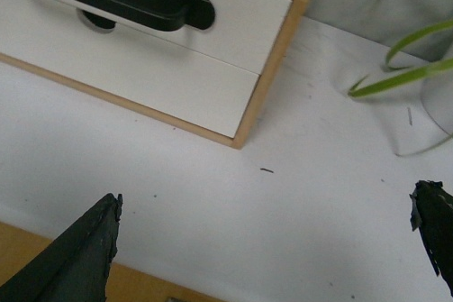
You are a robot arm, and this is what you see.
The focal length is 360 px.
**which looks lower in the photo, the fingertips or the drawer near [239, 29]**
The fingertips

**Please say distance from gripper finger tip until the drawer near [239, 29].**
Approximately 0.221 metres

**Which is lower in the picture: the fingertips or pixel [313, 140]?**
The fingertips

